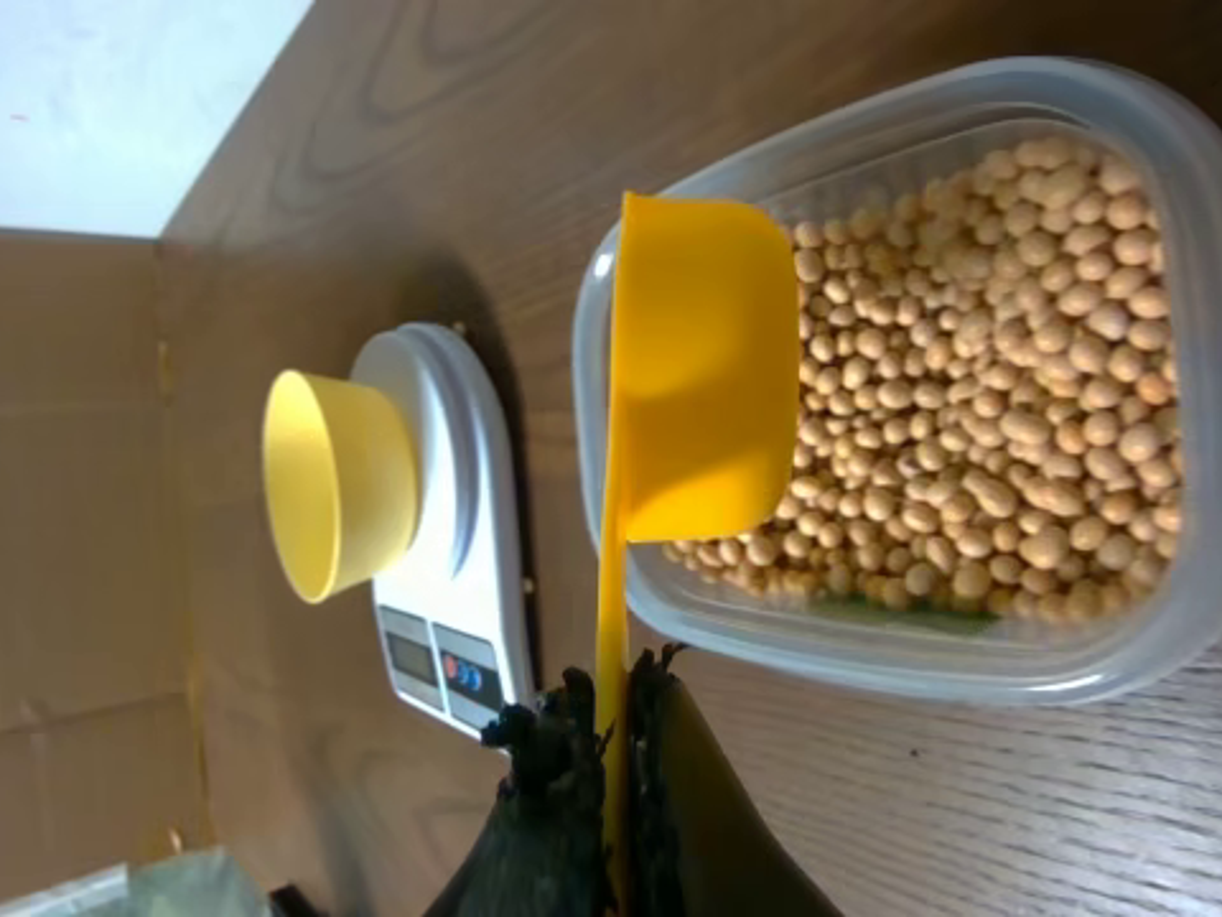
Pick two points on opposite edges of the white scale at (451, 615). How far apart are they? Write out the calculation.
Physical size ≈ 21.8 cm
Opposite edges: (423, 325), (462, 729)
Size in pixels = √((462 - 423)² + (729 - 325)²) = 406 px
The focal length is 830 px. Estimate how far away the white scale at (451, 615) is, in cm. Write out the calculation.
Depth = focal length × physical size / size in pixels = 830 × 21.8 / 406 = 44.6 cm
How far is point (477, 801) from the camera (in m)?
0.476
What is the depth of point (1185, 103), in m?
0.128
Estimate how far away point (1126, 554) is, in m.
0.152
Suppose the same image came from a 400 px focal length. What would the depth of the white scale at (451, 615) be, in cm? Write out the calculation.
Depth = focal length × physical size / size in pixels = 400 × 21.8 / 406 = 21.5 cm
